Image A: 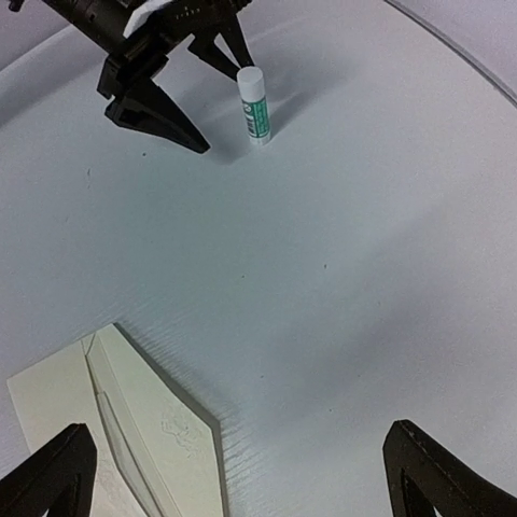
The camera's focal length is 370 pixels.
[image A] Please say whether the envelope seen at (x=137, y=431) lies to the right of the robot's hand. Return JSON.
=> {"estimate": false}
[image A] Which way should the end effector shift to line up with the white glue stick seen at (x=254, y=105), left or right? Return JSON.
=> {"estimate": "right"}
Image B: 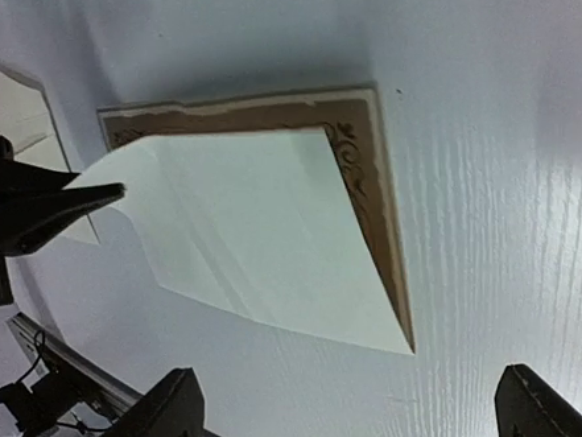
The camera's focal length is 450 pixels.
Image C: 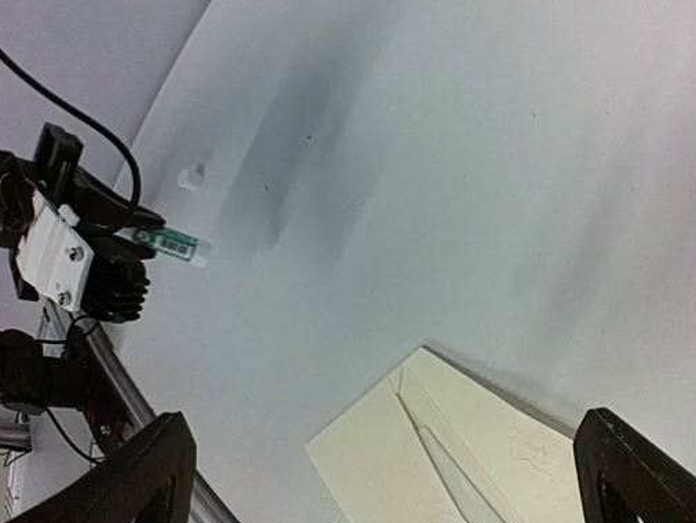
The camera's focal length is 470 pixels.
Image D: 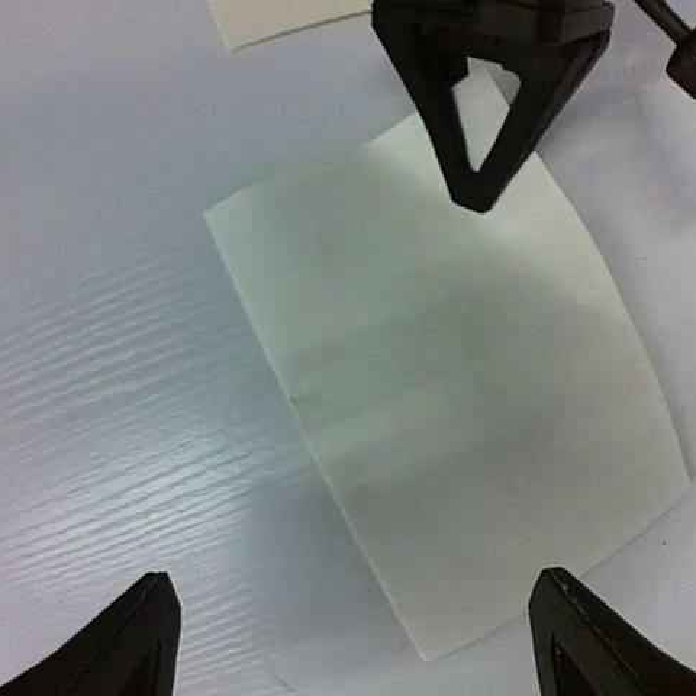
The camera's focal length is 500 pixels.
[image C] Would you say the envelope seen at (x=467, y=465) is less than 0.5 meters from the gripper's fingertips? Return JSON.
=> {"estimate": true}
